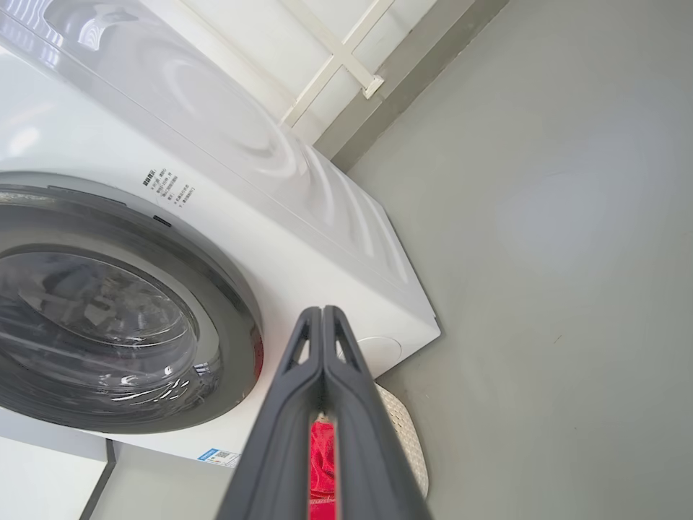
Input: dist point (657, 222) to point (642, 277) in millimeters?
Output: 83
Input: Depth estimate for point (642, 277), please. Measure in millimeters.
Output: 475
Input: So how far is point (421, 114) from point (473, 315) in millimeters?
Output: 735
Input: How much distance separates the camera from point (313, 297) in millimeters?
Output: 510
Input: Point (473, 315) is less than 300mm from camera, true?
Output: No.
